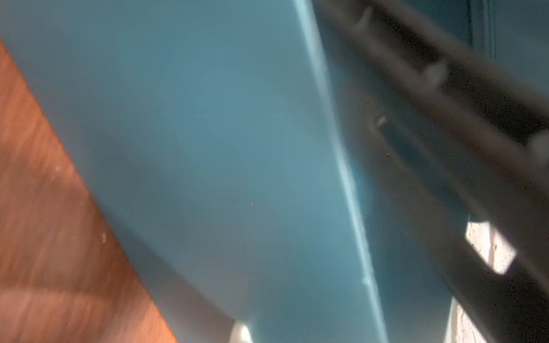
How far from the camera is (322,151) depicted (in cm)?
6.2

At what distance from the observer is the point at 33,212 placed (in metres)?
0.081

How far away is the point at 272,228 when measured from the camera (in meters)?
0.075

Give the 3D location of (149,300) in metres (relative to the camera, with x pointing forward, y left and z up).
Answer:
(0.111, 0.037, -0.035)

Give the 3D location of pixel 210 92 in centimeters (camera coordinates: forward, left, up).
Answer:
(6.2, 1.1, 1.2)

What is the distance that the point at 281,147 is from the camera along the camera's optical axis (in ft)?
0.210

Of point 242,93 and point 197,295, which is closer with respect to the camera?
point 242,93

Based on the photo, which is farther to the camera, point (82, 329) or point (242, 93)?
point (82, 329)

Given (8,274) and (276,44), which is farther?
(8,274)

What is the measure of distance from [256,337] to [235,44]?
2.67 inches

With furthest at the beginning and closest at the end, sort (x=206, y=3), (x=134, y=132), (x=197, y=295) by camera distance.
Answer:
1. (x=197, y=295)
2. (x=134, y=132)
3. (x=206, y=3)

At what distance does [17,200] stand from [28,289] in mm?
19

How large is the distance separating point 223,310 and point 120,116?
0.171 ft

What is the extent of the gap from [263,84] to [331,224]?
2.7 cm

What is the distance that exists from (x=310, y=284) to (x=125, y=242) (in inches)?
1.99

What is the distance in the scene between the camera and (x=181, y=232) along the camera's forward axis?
87 mm

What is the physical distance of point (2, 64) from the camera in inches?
2.93

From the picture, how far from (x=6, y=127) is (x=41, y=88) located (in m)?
0.011

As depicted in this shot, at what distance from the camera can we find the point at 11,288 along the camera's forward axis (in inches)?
3.07

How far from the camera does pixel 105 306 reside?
9.8 centimetres

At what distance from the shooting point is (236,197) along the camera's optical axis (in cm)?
7.4

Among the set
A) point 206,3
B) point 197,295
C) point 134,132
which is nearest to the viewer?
point 206,3

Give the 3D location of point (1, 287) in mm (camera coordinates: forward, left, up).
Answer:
(77, 57, -23)
